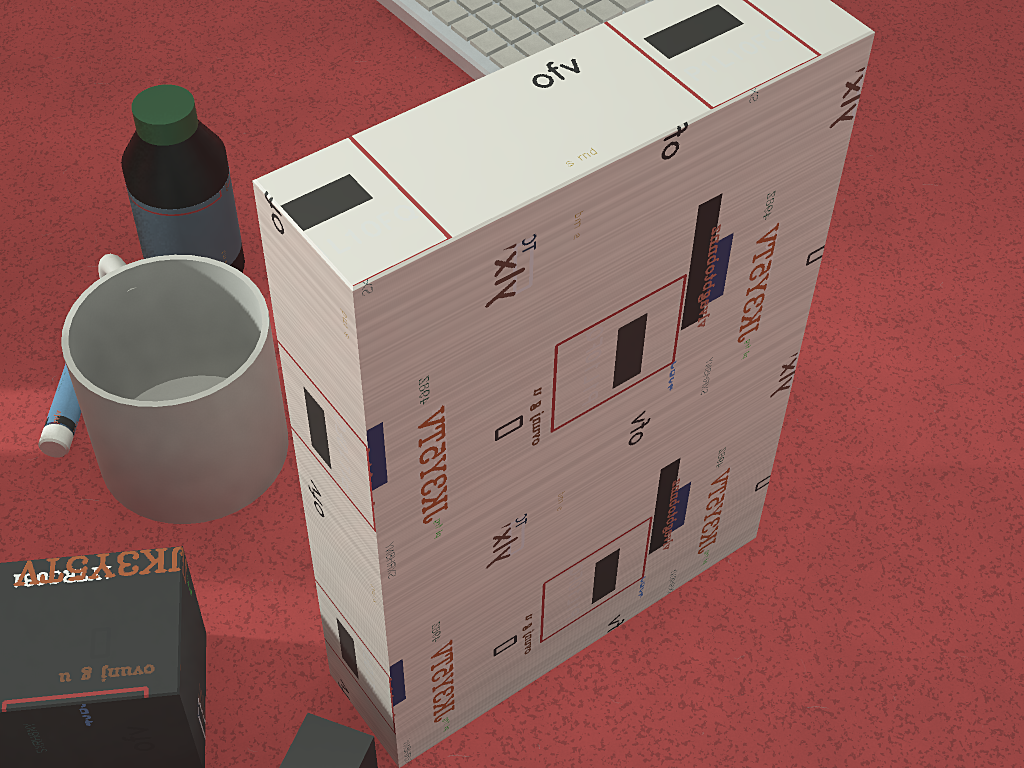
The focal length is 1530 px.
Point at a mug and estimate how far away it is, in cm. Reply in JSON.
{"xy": [173, 355], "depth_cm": 75.1}
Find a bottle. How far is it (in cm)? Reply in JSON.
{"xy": [180, 181], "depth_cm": 74.4}
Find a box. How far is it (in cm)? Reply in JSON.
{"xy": [551, 340], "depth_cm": 49.2}
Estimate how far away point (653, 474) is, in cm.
60.1
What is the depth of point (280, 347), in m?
0.497
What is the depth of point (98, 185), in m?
0.860
